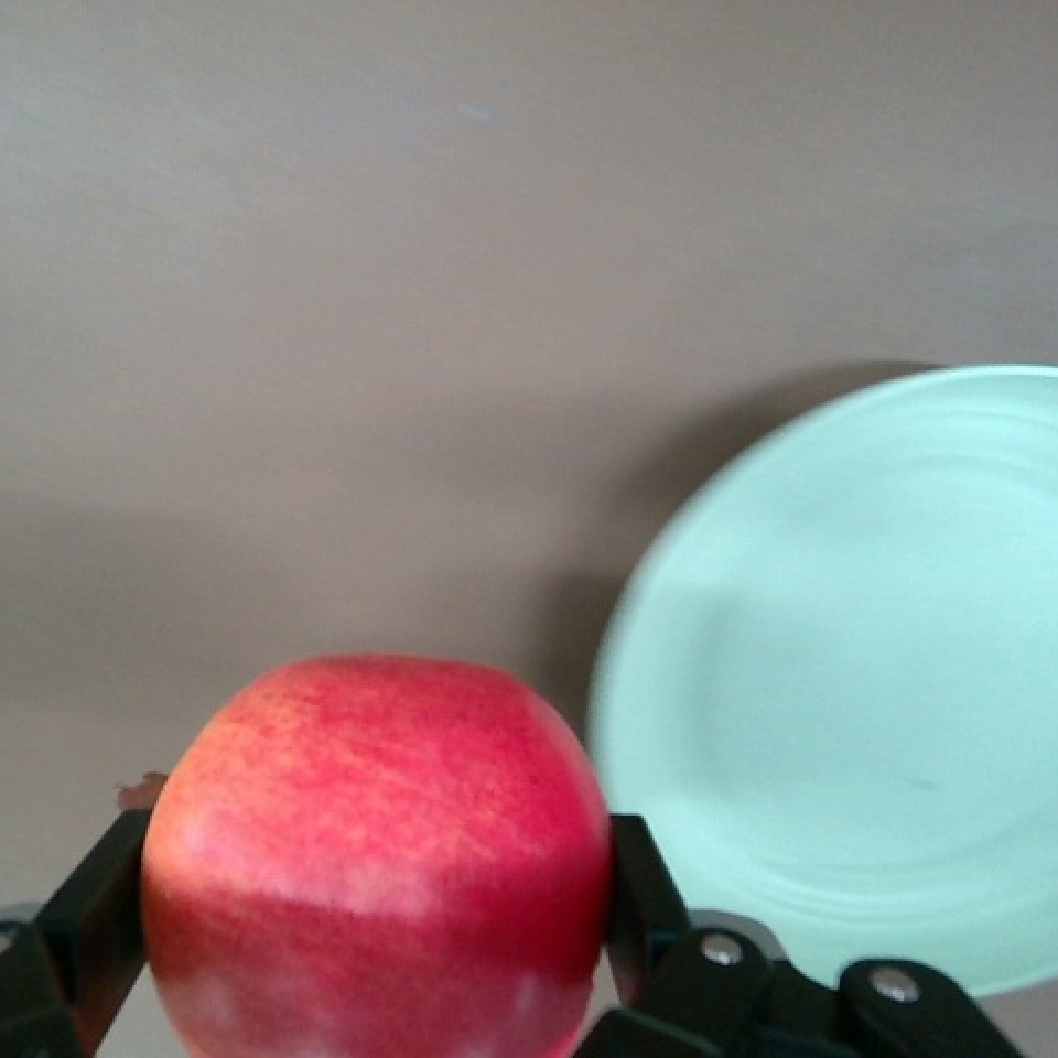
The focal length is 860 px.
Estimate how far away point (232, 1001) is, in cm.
11.7
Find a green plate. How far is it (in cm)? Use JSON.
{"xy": [869, 688], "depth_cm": 29.3}
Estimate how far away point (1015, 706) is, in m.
0.293
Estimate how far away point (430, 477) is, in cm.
28.3
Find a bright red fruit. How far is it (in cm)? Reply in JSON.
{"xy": [380, 860], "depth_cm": 11.5}
